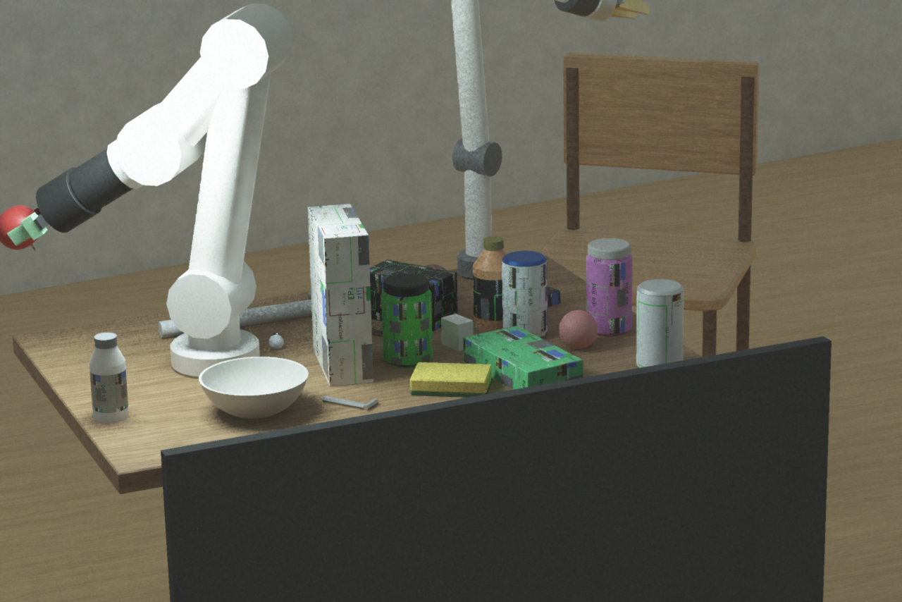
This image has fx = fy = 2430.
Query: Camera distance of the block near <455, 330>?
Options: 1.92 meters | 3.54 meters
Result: 3.54 meters
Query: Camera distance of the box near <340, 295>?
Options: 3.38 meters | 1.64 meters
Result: 3.38 meters
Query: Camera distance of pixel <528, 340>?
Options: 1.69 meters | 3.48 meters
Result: 3.48 meters
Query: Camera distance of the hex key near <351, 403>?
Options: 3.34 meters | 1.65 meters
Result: 3.34 meters
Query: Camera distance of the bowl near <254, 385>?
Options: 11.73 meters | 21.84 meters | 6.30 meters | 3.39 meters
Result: 3.39 meters
